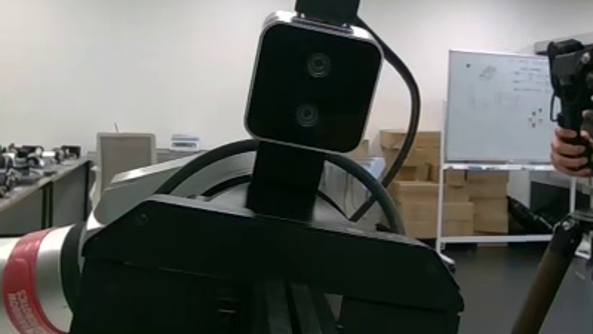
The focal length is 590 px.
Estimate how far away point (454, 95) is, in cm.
483.8
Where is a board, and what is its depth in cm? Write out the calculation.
Position in the image: (485, 109)
Opposite edges: (499, 54), (499, 162)
Span in the image = 162 − 54 = 108 px
Real span ≈ 91.4 cm
Depth = focal length × real span ÷ span in the image = 590 × 91.4 ÷ 108 = 499.3 cm
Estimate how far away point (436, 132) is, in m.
5.402
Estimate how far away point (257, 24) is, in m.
5.478
